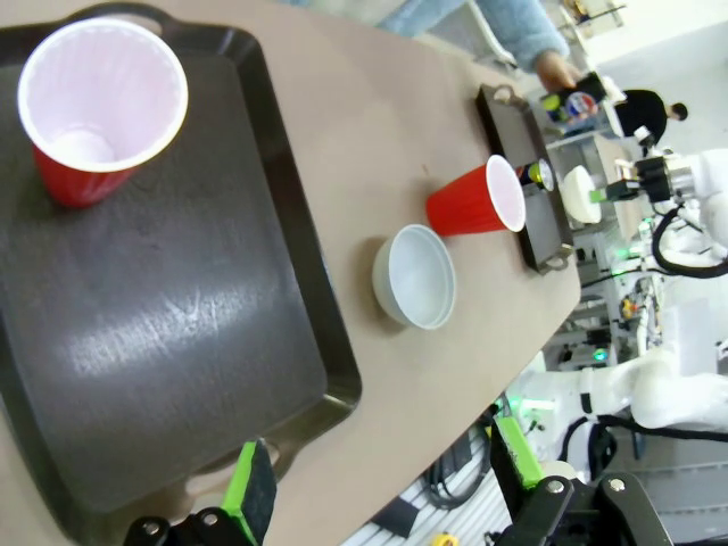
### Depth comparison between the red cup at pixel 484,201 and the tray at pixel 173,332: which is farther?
My answer is the red cup.

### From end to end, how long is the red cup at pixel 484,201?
Somewhere around 0.123 m.

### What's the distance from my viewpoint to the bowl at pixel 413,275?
It's about 0.474 m away.

